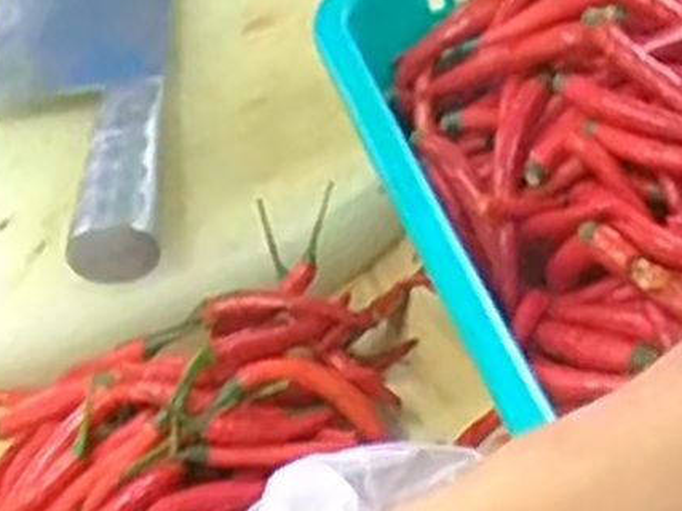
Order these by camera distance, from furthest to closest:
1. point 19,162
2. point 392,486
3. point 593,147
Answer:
point 19,162 > point 593,147 > point 392,486

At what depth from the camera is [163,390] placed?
43.3cm

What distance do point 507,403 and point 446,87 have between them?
0.175 m

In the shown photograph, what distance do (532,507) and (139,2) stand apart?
43.1 centimetres

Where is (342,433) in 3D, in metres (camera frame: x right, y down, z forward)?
(0.001, 0.064, 0.441)

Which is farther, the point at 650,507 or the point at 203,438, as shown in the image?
the point at 203,438

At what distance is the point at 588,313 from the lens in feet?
1.288

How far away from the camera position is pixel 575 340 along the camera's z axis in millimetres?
392

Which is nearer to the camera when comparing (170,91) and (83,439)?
(83,439)

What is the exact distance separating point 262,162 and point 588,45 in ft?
0.533

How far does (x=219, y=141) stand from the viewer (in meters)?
0.543

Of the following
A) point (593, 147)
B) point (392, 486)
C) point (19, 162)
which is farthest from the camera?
point (19, 162)

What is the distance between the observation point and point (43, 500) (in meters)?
0.441

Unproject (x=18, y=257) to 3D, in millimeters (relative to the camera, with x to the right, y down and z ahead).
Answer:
(-132, 1, 510)

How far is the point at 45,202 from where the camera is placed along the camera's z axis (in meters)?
0.530

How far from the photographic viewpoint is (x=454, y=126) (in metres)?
0.452

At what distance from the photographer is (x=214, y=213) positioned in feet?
1.668

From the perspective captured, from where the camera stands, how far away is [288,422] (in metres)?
0.435

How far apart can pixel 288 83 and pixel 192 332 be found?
0.143 metres

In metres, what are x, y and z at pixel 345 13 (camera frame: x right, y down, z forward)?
(0.002, -0.092, 0.466)

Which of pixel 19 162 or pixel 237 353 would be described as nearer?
pixel 237 353

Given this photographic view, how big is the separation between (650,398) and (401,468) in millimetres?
63

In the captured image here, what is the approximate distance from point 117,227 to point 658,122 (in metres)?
0.209
